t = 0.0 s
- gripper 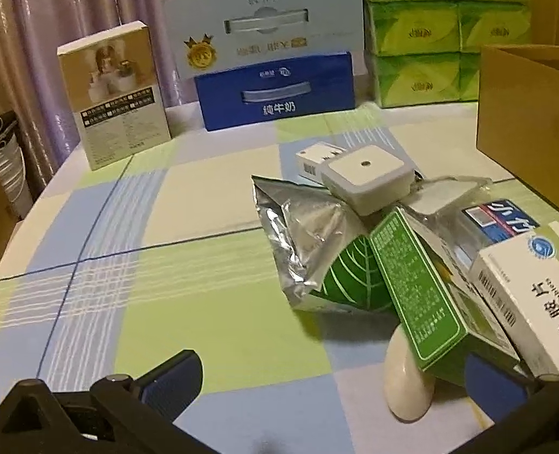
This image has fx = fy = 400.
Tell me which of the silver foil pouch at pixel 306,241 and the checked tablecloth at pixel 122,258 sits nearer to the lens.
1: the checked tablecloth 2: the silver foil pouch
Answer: 2
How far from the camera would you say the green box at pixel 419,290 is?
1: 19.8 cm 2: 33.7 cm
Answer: 1
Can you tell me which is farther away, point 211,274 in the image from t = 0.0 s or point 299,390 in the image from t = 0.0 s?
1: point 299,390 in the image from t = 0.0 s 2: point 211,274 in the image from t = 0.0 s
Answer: 2
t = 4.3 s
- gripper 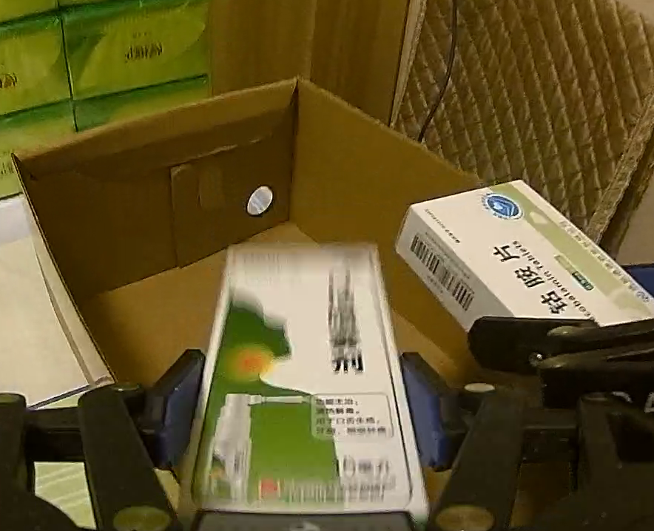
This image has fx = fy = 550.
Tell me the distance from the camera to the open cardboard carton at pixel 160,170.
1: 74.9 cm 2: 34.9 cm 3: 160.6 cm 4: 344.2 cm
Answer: 2
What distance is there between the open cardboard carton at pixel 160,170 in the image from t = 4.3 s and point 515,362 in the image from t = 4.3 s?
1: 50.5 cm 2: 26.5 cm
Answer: 2
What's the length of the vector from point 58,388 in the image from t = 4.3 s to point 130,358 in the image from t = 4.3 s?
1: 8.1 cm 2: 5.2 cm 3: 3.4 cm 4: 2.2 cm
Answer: 2
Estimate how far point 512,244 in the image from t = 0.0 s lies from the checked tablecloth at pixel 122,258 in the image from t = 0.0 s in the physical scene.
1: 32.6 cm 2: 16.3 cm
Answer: 1
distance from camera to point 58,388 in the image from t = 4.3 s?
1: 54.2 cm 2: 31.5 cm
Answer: 2
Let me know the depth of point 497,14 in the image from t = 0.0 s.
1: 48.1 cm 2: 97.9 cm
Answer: 1
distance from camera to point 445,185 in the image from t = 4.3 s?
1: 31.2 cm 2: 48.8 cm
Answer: 1
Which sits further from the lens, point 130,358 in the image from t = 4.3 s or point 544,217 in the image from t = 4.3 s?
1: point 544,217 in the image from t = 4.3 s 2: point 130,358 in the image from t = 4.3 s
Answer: 2
